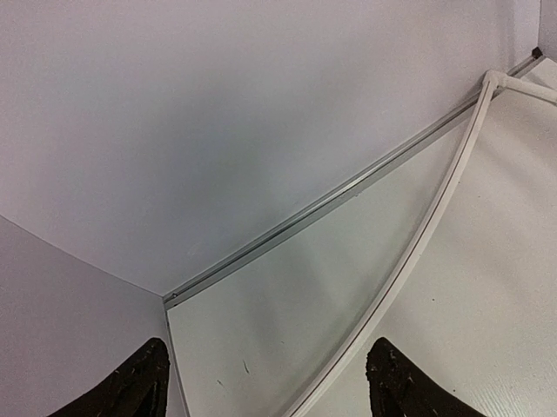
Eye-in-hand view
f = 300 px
How far apart are the spot at (460,204) and the spot at (207,201) in real space, point to point, in meters? Tell me briefly.
=> I get 0.434 m.
In three-dimensional space, how far apart are the spot at (285,82) and the spot at (113,383), in meters? Tell me briefly.
=> 0.407 m or so.
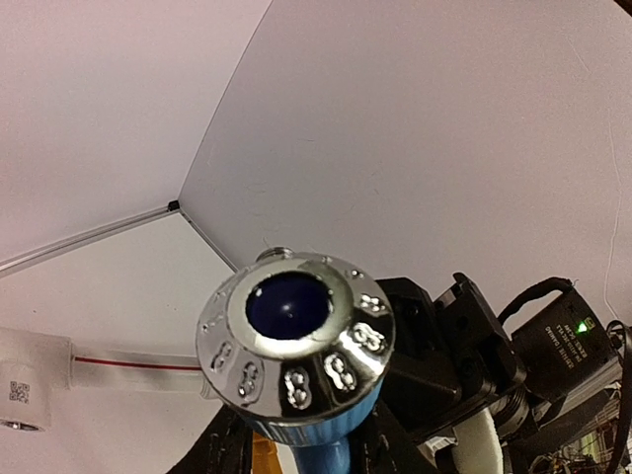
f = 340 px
How far apart are the spot at (579,257) and the spot at (232,311) in real space, point to point, in meters? Tell me briefly.
=> I get 0.654 m.
In three-dimensional space, how far apart are the spot at (320,204) and the spot at (546,56), in meters? Tell me briefly.
=> 0.529 m or so.
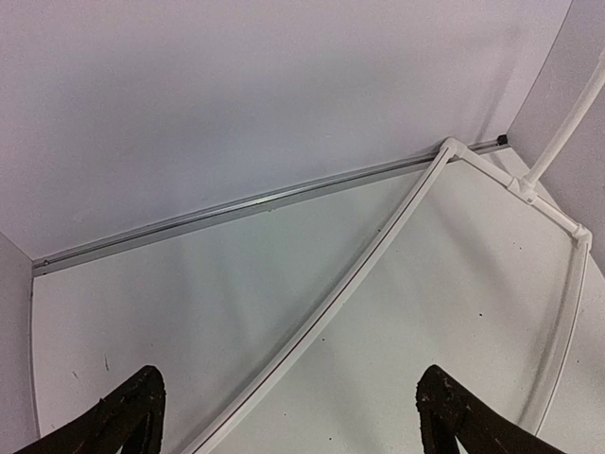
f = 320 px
How far apart are the spot at (337,120) and the spot at (444,77) in real space, point to point, in meters? Tell me briefly.
=> I get 0.219 m.
In three-dimensional space, how far apart are the spot at (214,387) and the spot at (486,61), in meters? Tell me briefly.
=> 0.718 m or so.
